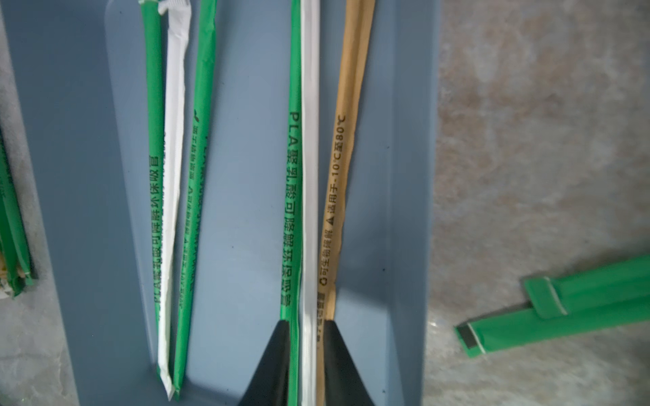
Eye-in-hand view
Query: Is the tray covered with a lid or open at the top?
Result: The tray is open at the top.
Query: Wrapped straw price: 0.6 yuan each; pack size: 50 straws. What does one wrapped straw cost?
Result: 0.6 yuan
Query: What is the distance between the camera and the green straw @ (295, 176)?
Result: 0.109 meters
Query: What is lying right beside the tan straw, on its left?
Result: A white straw
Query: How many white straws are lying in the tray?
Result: Two white straws
